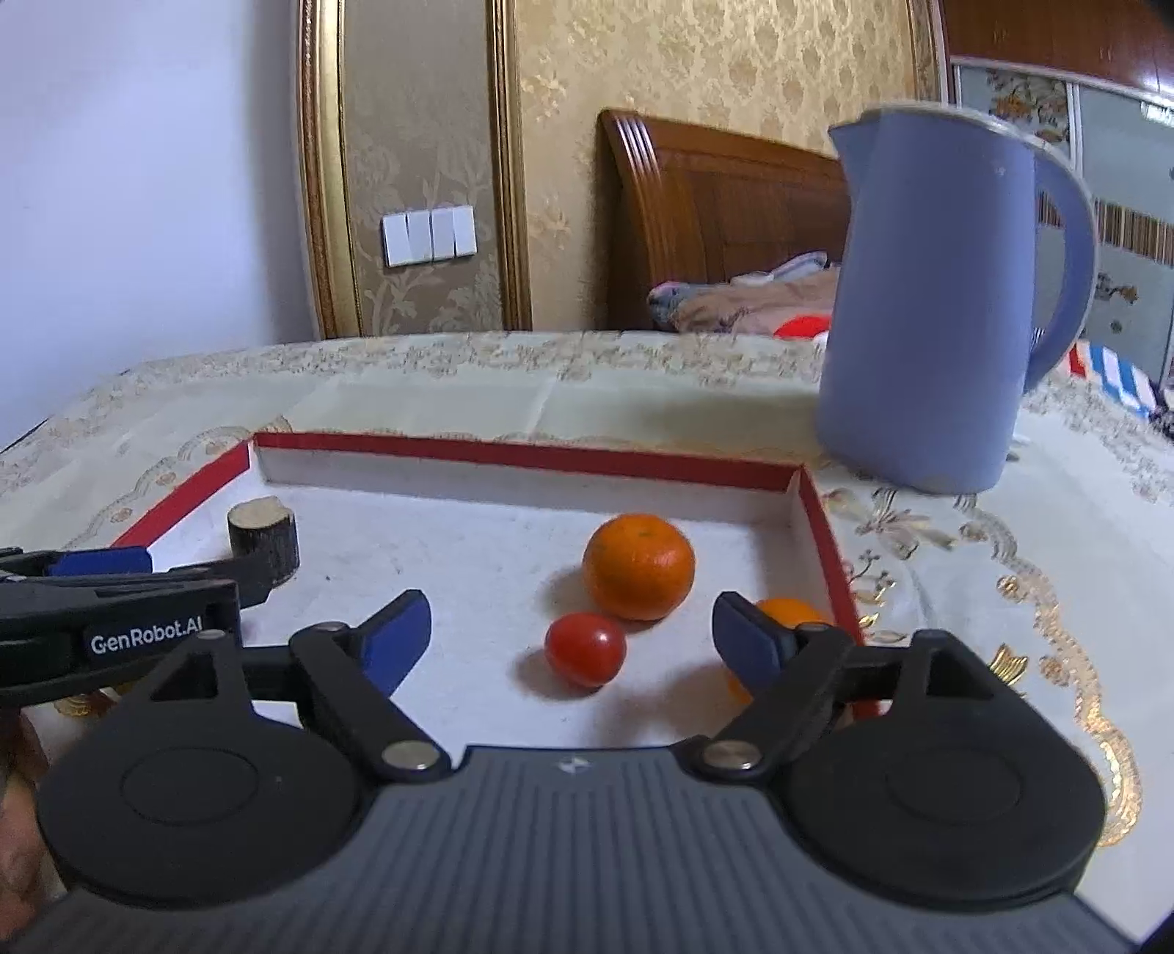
direction to move the red cherry tomato at (585, 647) to reach the tall blue kettle, left or right: right
The way the red cherry tomato at (585, 647) must go, vertically in the frame, to land at the tall blue kettle is up.
the depth move for the red cherry tomato at (585, 647) to reach the tall blue kettle, relative to the camera, is farther
